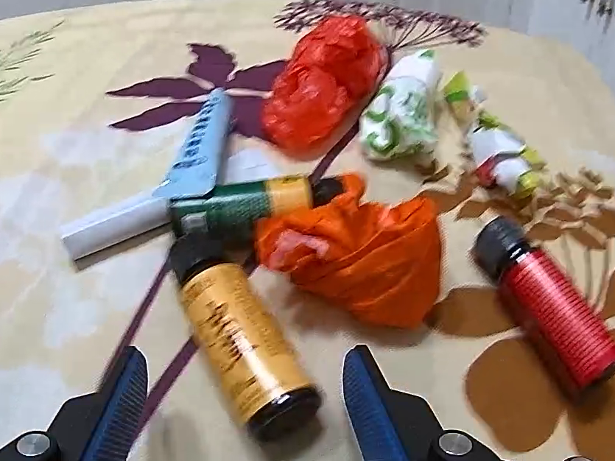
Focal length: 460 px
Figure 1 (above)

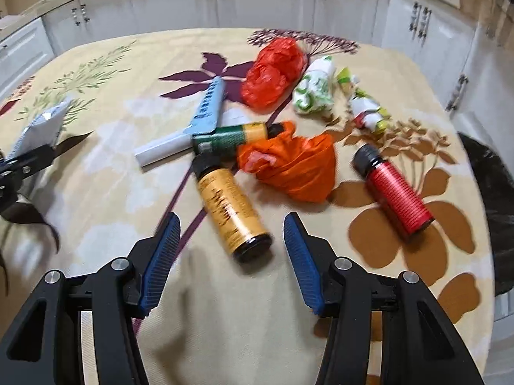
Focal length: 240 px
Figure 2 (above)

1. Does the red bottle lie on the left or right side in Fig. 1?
right
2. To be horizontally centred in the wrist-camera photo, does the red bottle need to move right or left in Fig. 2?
left
